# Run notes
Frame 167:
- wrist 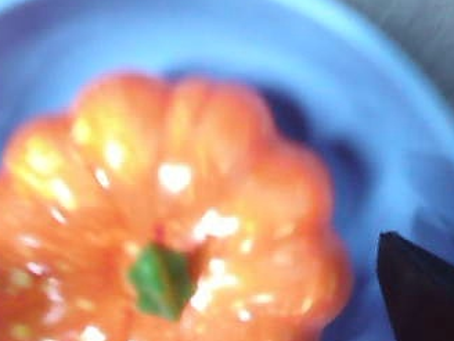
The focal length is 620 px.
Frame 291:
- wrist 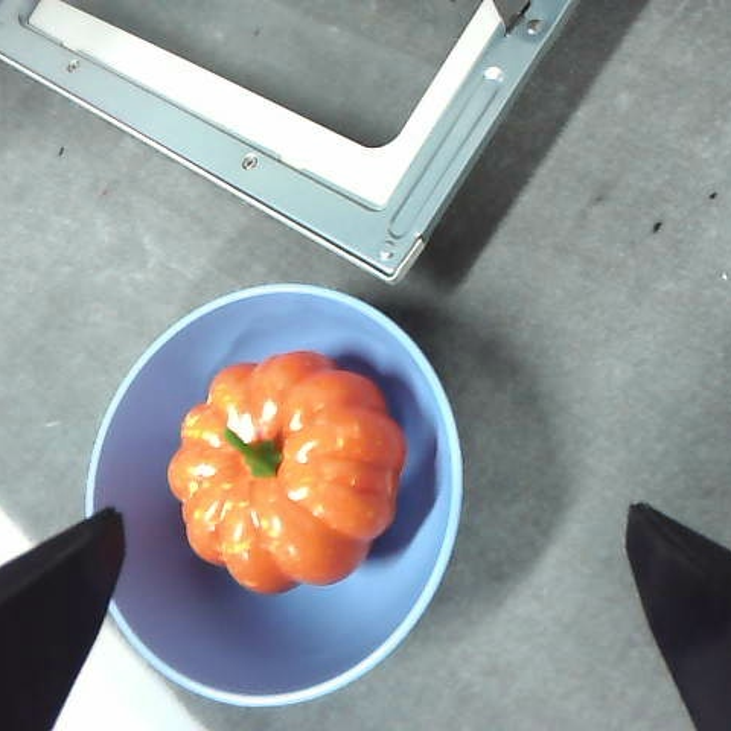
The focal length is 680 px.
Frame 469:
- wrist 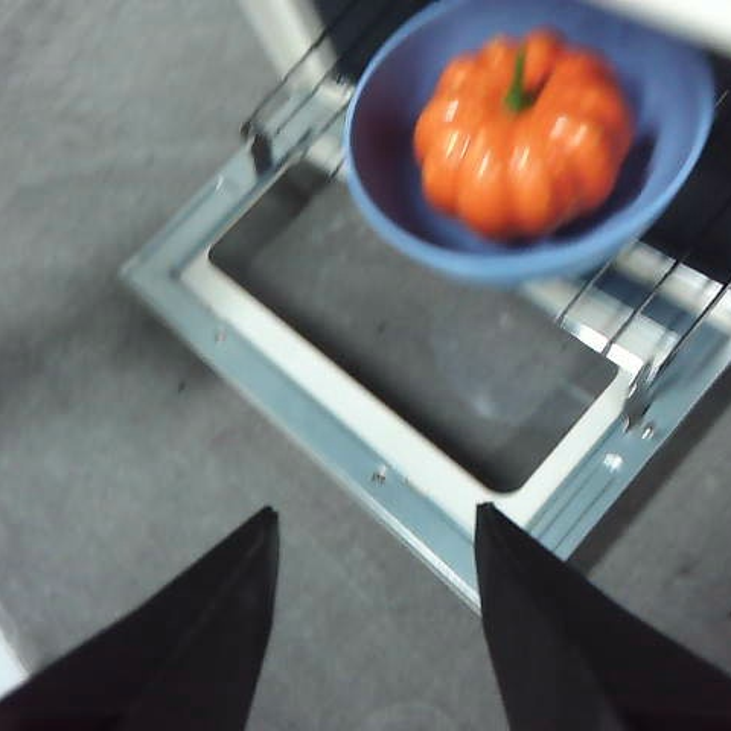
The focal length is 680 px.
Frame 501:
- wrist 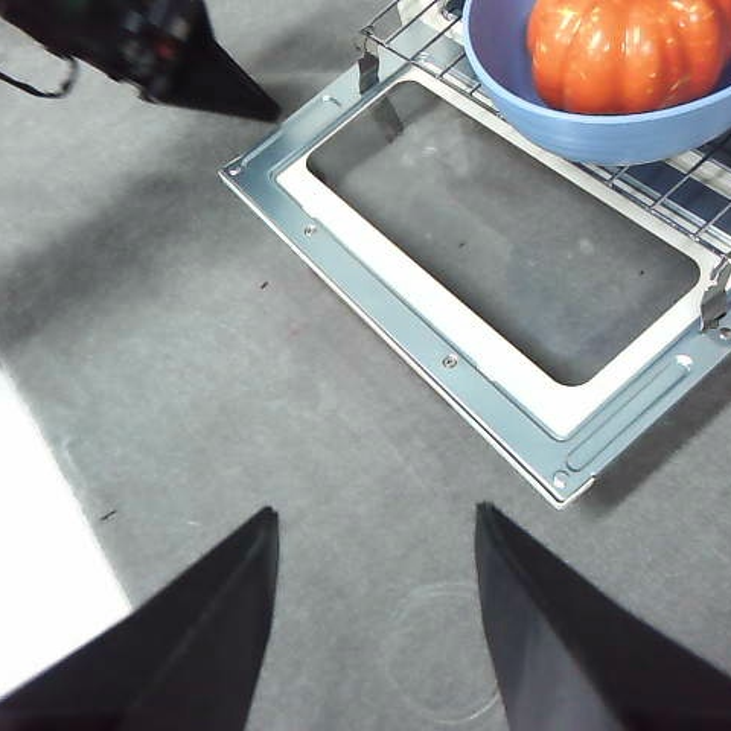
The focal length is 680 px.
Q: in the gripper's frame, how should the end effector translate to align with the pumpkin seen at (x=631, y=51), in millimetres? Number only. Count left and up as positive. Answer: [-99, 88]
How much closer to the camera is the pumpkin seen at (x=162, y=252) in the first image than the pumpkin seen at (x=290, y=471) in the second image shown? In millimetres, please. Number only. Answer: 101
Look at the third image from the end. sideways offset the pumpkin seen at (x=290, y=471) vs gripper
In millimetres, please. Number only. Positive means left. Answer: 27
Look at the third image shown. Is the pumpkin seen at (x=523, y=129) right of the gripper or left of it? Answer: right
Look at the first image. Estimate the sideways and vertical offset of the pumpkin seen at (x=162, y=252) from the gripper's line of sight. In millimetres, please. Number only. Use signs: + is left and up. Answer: [-2, 5]
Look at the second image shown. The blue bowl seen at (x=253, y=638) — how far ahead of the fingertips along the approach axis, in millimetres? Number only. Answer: 87
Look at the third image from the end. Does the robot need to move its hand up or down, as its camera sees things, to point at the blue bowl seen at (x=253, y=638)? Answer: down
